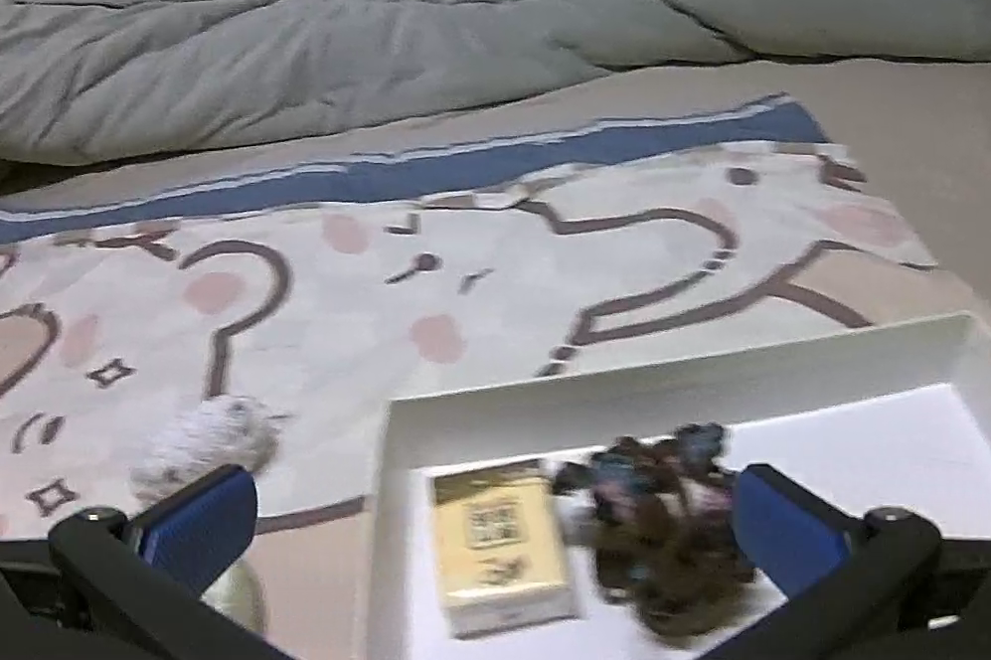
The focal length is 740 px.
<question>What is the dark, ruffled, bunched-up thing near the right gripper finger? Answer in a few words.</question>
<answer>It looks like a hair scrunchie</answer>
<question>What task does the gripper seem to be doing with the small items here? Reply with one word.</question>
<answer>Sorting</answer>
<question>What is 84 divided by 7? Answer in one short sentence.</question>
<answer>84 divided by 7 is 12.</answer>
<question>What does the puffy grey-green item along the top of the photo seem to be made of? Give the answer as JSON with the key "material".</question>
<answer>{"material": "fabric"}</answer>
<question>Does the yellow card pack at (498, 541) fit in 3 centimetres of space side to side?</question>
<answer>Nope</answer>
